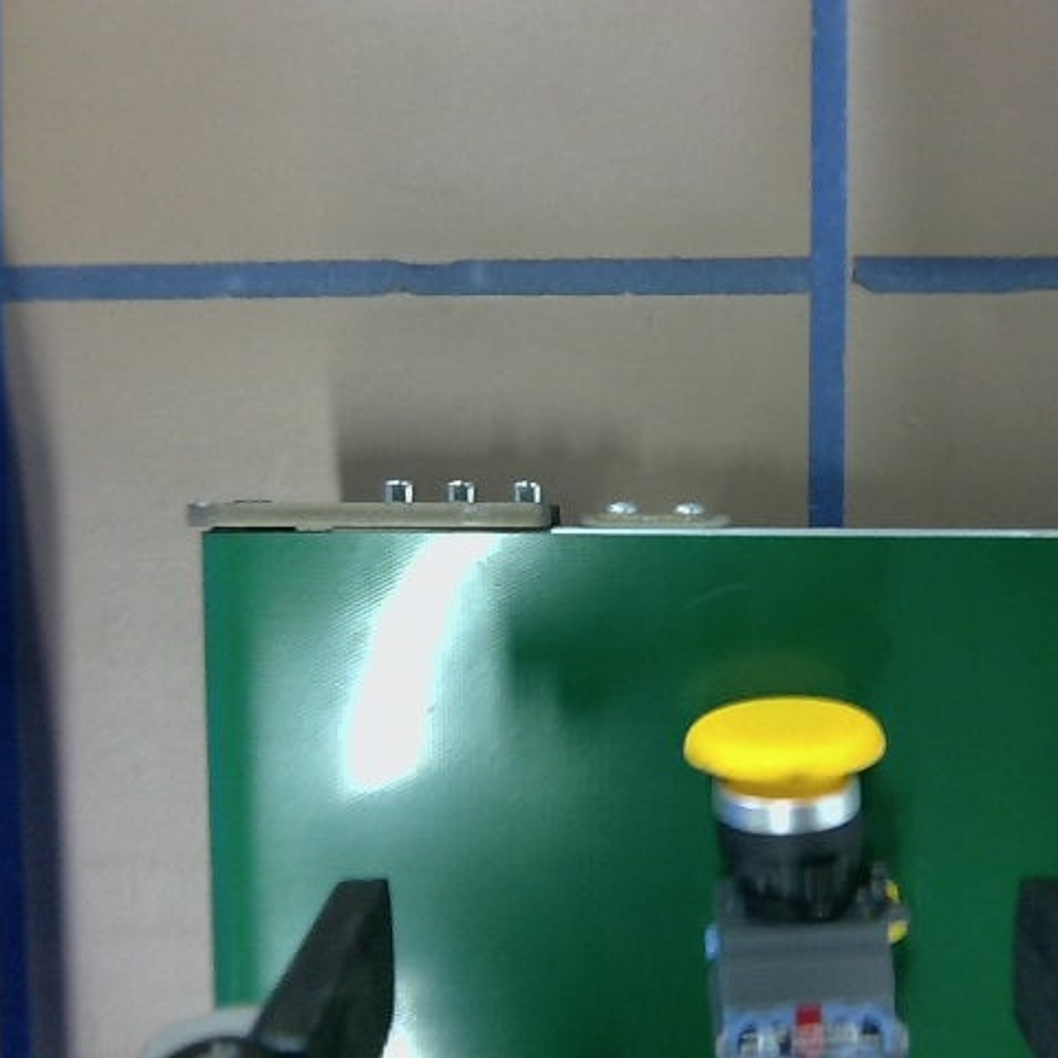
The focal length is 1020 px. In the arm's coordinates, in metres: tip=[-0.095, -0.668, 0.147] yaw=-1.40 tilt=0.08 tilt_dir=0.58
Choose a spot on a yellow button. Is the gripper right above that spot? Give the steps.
Yellow button: pixel (772, 748)
Going straight down, the gripper lands at: (699, 776)
Offset right in the picture ≈ 0.016 m
Offset up in the picture ≈ 0.008 m
Picture right, in the arm's axes = (cos(yaw), sin(yaw)) = (cos(-1.40), sin(-1.40)) = (0.170, -0.985)
Picture up, in the arm's axes = (-sin(yaw), cos(yaw)) = (0.985, 0.170)
Move = offset right × picture right + offset up × picture up = 0.016 × (0.170, -0.985) + 0.008 × (0.985, 0.170) = (0.011, -0.014) m
Target = tip + move = (-0.095, -0.668) + (0.011, -0.014) = (-0.084, -0.682) m
Length of the move = √(0.011² + (-0.014)²) = 0.018 m
Lined up (within 0.02 m)? 0.018 < 0.02, so yes
